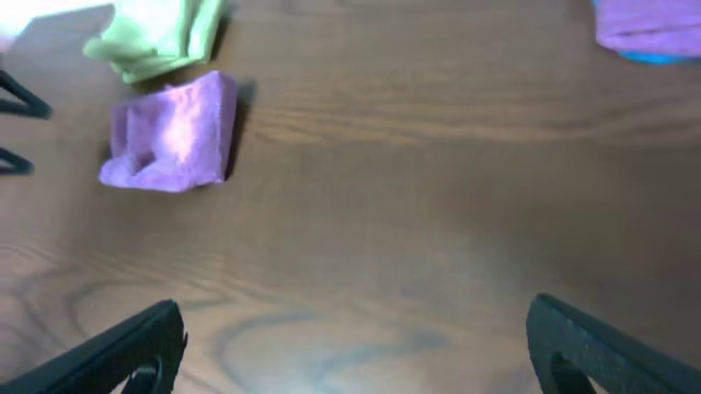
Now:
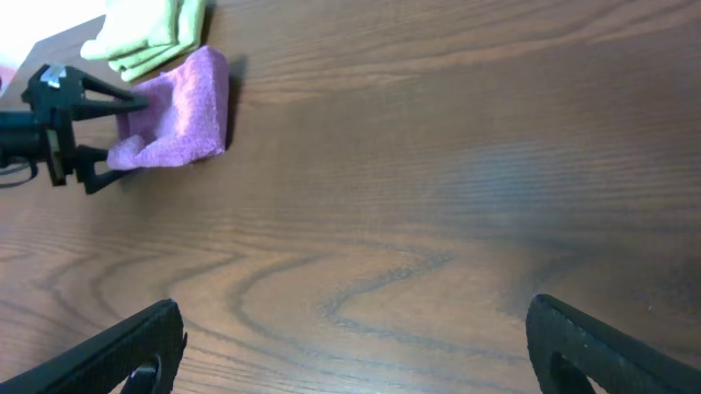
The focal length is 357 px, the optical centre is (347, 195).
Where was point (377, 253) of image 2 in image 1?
[368, 322]
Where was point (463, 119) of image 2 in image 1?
[468, 198]
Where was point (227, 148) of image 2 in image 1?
[226, 179]
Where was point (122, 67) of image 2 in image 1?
[124, 69]
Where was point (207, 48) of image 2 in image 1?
[218, 73]
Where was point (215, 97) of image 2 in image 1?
[220, 127]
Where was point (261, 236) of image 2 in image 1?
[252, 282]
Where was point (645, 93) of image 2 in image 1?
[643, 206]
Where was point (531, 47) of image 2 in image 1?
[541, 135]
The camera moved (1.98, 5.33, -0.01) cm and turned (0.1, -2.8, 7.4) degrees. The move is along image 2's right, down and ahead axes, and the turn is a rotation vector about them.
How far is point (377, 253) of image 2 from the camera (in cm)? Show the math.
In image 1: (368, 322)
Lens distortion: small
Without the rotation = (368, 322) rotated by (-0.1, 2.8, -7.4) degrees = (402, 318)
Shift in y = 318 − 253 = 65 px
Pixels from centre = 318 − 195 = 123 px
Depth = (focal length × move down − pixels from centre × move ahead) ÷ shift = (357 × 5.33 − 123 × (-0.01)) ÷ 65 = (1902.81 − (-1.23)) ÷ 65 = 1904.04 ÷ 65 = 29.3 cm
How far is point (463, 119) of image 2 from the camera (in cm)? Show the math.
In image 1: (468, 198)
Lens distortion: small
Without the rotation = (468, 198) rotated by (-0.1, 2.8, -7.4) degrees = (487, 182)
Shift in y = 182 − 119 = 63 px
Pixels from centre = 182 − 195 = -13 px
Depth = (focal length × move down − pixels from centre × move ahead) ÷ shift = (357 × 5.33 − (-13) × (-0.01)) ÷ 63 = (1902.81 − 0.13) ÷ 63 = 1902.68 ÷ 63 = 30.2 cm
